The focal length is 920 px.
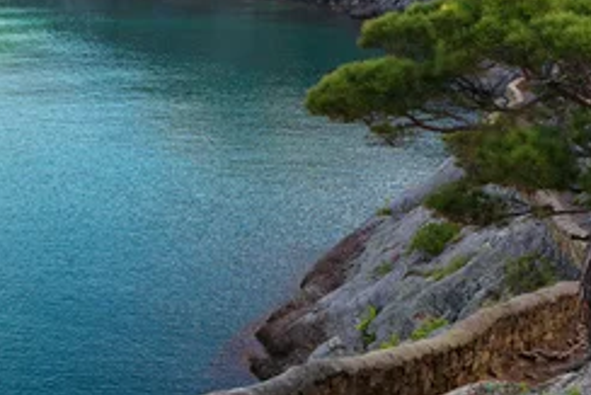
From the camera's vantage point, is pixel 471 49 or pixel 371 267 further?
pixel 371 267

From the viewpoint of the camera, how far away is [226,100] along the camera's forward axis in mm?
57883

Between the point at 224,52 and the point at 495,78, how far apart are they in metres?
34.9

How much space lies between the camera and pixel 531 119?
563 inches

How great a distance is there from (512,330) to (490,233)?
8.44m

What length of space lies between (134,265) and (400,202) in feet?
35.0

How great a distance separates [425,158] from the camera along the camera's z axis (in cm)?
4659

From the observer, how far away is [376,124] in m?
15.0

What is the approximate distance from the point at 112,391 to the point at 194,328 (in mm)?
4271

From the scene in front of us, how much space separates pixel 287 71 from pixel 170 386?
4422cm

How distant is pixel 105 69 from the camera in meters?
67.1

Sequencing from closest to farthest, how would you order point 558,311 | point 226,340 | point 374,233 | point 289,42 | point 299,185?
point 558,311 → point 226,340 → point 374,233 → point 299,185 → point 289,42

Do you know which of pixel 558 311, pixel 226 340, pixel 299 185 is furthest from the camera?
pixel 299 185

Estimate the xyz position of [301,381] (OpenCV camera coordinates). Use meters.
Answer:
(0.06, 2.56, 13.03)

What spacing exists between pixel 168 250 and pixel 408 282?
1120 cm

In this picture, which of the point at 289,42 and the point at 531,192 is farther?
the point at 289,42

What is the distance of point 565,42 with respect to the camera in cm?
1211

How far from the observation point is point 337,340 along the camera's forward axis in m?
24.7

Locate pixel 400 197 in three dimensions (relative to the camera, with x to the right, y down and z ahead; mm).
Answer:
(4185, -39, 37410)

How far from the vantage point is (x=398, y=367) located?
1453 centimetres

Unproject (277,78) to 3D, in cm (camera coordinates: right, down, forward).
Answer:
(-134, -844, 6455)

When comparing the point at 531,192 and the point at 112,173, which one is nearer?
the point at 531,192

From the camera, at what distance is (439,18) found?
531 inches
